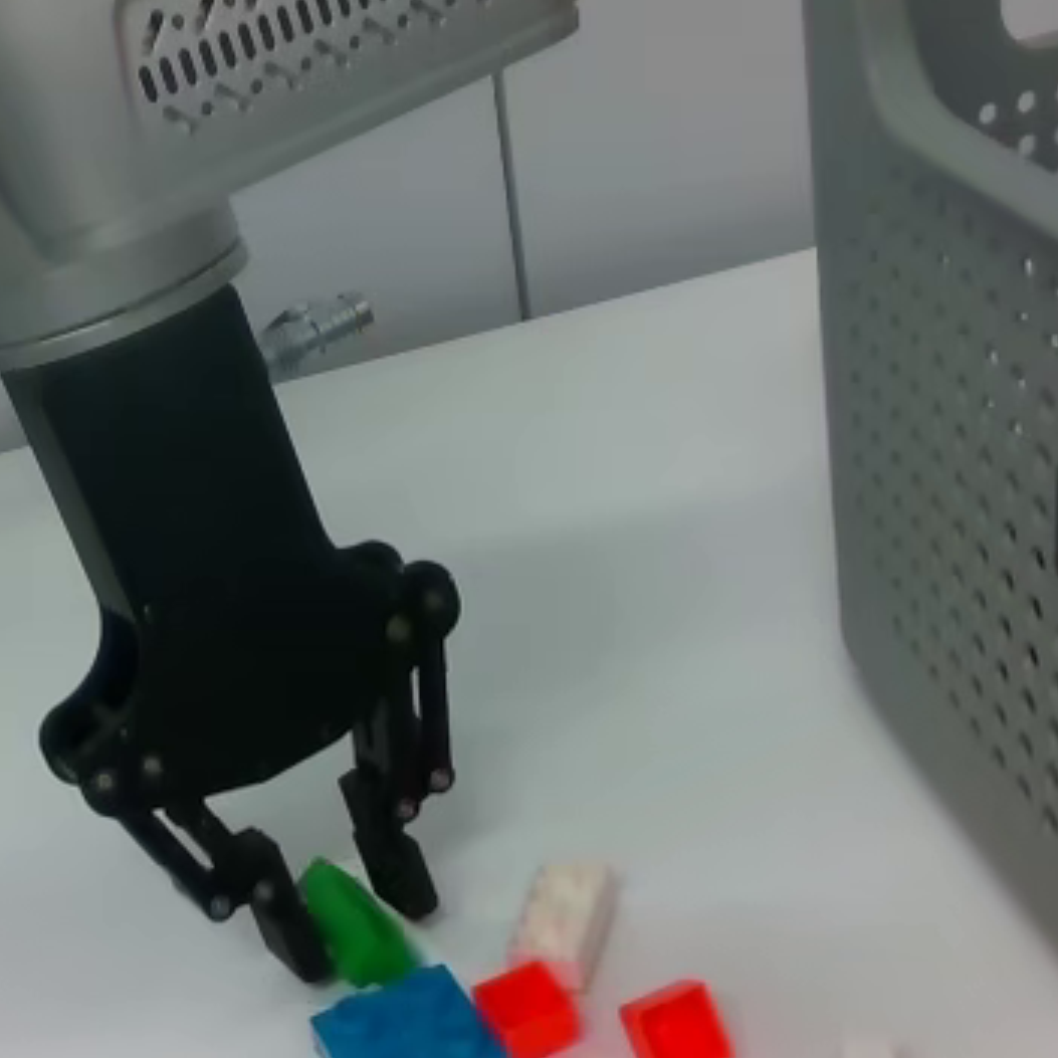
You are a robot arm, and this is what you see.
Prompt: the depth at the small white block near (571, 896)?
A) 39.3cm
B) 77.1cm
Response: A)

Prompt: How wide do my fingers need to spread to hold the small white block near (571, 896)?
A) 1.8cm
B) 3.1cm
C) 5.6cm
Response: A)

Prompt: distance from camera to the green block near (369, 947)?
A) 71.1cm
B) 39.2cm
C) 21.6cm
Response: B)

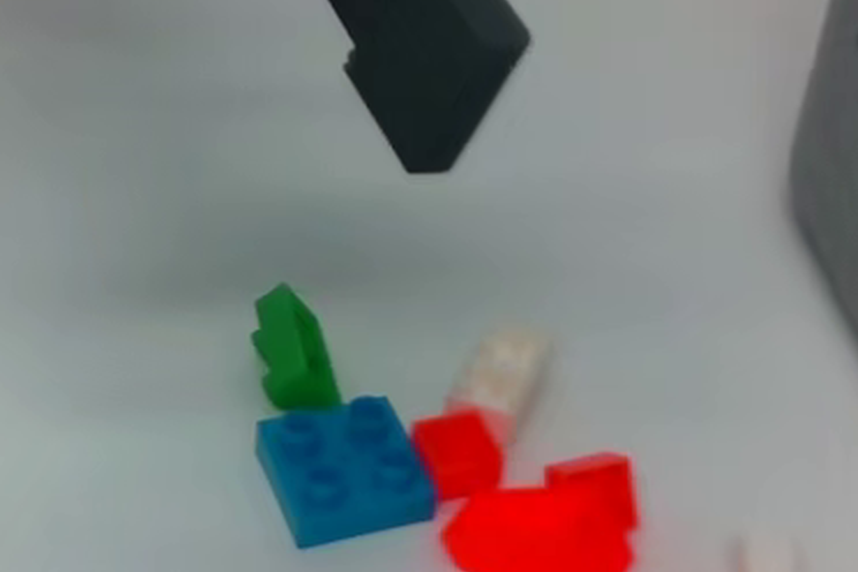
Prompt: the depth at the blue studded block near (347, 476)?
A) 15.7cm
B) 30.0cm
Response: B)

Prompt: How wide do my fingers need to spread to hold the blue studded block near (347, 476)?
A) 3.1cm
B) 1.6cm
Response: A)

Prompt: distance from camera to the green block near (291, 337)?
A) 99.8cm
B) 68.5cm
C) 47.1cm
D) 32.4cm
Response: D)

